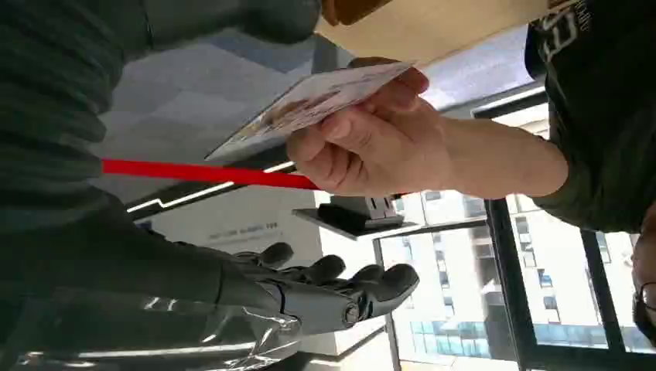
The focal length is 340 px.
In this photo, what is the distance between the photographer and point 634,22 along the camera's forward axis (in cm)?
54.8

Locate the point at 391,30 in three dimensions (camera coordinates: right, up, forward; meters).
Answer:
(0.084, 0.213, 0.450)

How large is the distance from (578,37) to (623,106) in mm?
171

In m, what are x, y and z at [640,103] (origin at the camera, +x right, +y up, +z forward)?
(0.491, 0.132, 0.521)

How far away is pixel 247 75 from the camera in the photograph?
6.219 ft

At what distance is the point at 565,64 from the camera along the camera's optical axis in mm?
640

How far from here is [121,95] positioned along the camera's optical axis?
192.2 centimetres

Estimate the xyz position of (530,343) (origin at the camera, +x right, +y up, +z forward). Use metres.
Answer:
(1.493, -1.154, 2.451)

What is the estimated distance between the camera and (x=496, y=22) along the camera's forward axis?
0.47 meters

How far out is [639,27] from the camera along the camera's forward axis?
54.2 centimetres

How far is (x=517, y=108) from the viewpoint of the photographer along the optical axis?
268.8cm

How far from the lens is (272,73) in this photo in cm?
190.5

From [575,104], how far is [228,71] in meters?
1.66

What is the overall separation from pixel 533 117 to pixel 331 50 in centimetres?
223.5

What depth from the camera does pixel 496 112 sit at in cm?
277.9

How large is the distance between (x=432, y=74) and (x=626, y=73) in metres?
1.75
